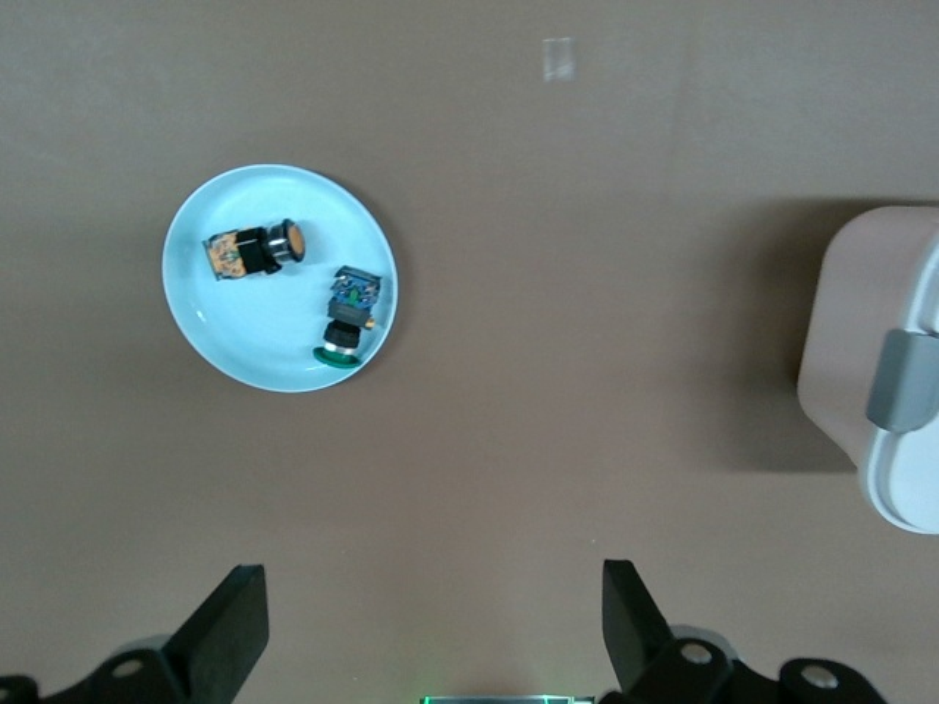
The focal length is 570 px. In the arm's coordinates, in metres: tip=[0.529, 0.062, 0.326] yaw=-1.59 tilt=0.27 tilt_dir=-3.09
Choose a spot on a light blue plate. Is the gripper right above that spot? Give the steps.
Light blue plate: pixel (256, 326)
Where the gripper would land: (452, 294)
Gap right in the image ≈ -0.169 m
Gap up in the image ≈ -0.022 m
Image right, in the arm's axes = (cos(yaw), sin(yaw)) = (cos(-1.59), sin(-1.59)) = (-0.019, -1.000)
Image up, in the arm's axes = (-sin(yaw), cos(yaw)) = (1.000, -0.019)
Move = gap right * image right + gap up * image up = -0.169 * (-0.019, -1.000) + (-0.022) * (1.000, -0.019) = (-0.019, 0.169) m
Goal = tip + move = (0.529, 0.062) + (-0.019, 0.169) = (0.510, 0.231) m
Length of the move = sqrt((-0.019)^2 + 0.169^2) = 0.170 m
Lined up (within 0.02 m)? 0.170 >= 0.02, so no
